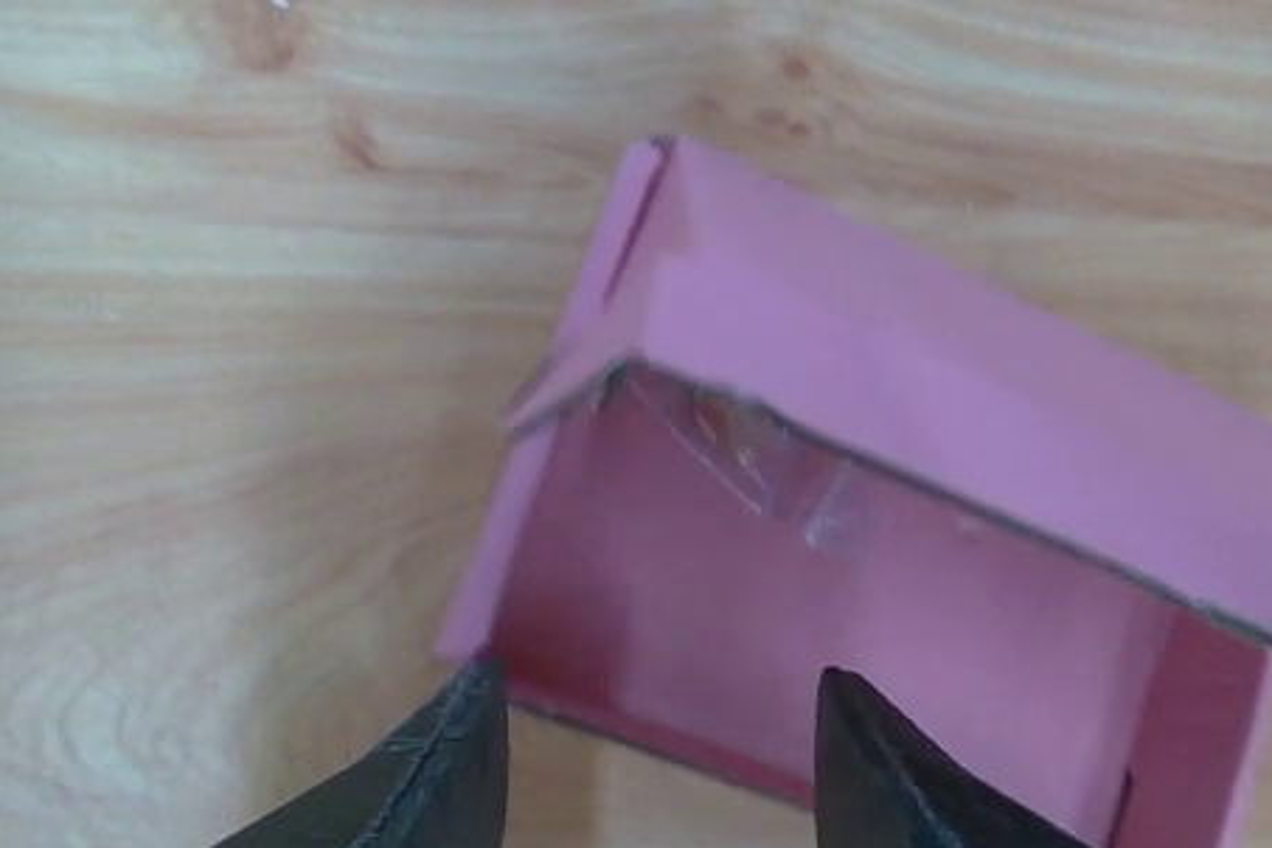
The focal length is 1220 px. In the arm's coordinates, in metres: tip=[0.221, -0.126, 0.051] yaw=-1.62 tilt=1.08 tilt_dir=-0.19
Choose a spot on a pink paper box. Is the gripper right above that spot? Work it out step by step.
Pink paper box: pixel (776, 341)
Where the gripper would land: (589, 705)
Error right in the image ~ -0.003 m
Error up in the image ~ 0.027 m
Image right, in the arm's axes = (cos(yaw), sin(yaw)) = (cos(-1.62), sin(-1.62)) = (-0.049, -0.999)
Image up, in the arm's axes = (-sin(yaw), cos(yaw)) = (0.999, -0.049)
Move = error right * image right + error up * image up = -0.003 * (-0.049, -0.999) + 0.027 * (0.999, -0.049) = (0.027, 0.002) m
Target = tip + move = (0.221, -0.126) + (0.027, 0.002) = (0.248, -0.124) m
Length of the move = sqrt(0.027**2 + 0.002**2) = 0.027 m
Lined up (within 0.02 m)? 0.027 >= 0.02, so no
